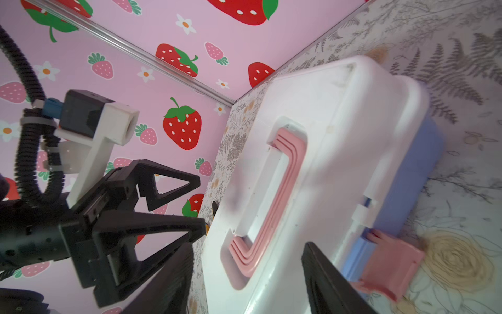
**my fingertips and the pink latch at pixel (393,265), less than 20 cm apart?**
yes

